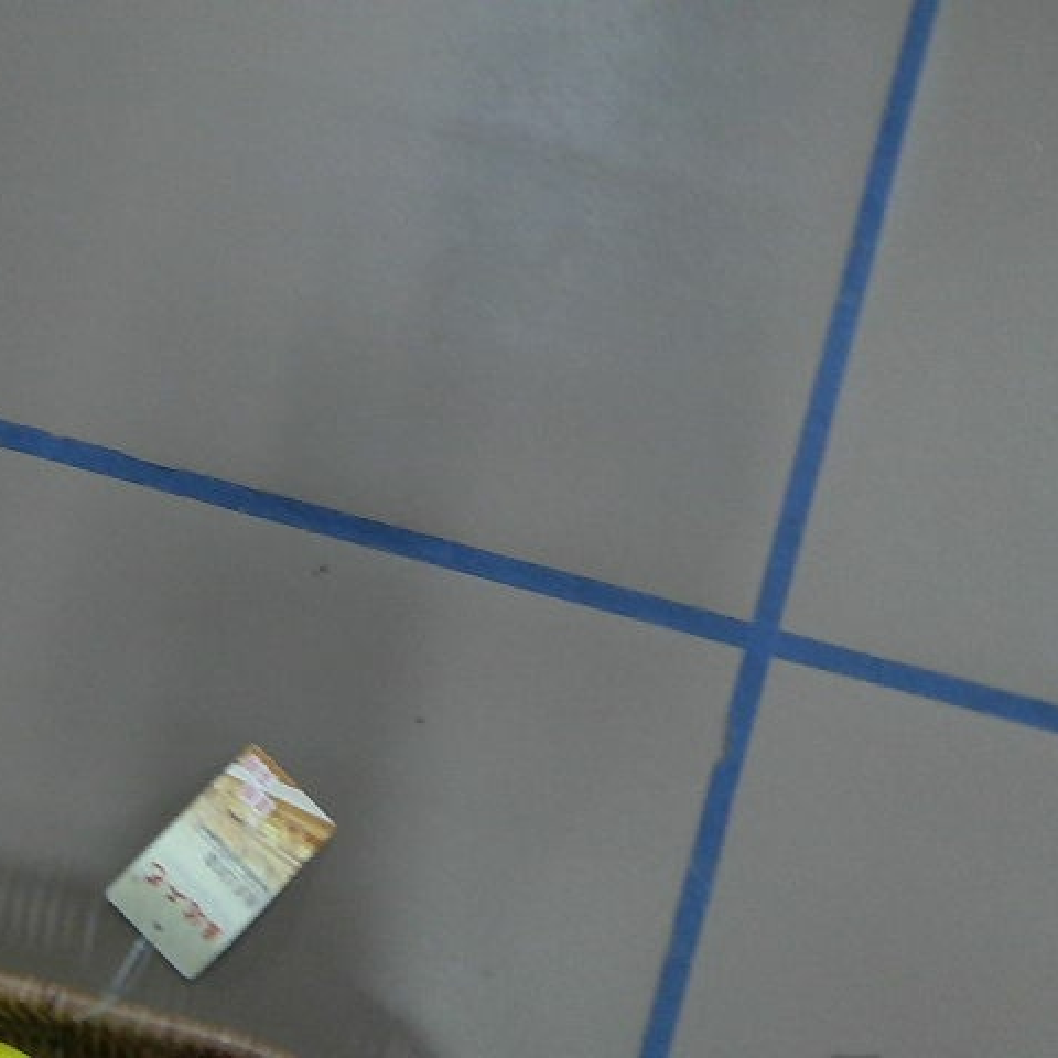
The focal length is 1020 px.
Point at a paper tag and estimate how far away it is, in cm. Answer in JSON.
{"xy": [243, 838], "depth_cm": 35.4}
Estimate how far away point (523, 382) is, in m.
0.374
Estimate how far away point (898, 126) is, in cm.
38.1
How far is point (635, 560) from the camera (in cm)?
36.8
